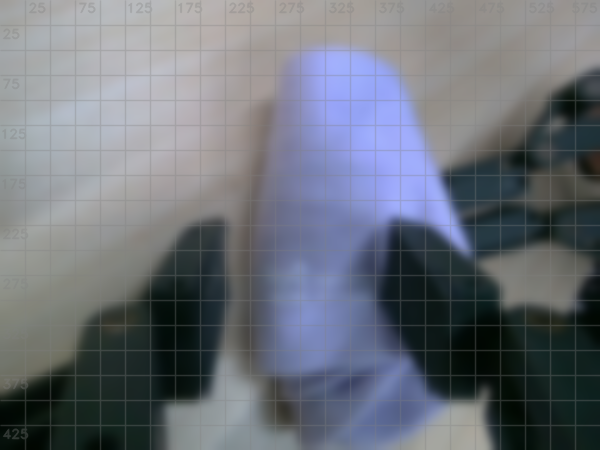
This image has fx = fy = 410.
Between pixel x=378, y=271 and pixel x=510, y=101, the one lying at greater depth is pixel x=510, y=101.
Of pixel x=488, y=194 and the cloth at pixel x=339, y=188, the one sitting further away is pixel x=488, y=194.
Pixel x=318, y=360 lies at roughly 9.3 centimetres from the camera.
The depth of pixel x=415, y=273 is 8.0 centimetres.
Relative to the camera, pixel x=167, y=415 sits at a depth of 10.1 centimetres.
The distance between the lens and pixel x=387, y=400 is 9.9 centimetres.
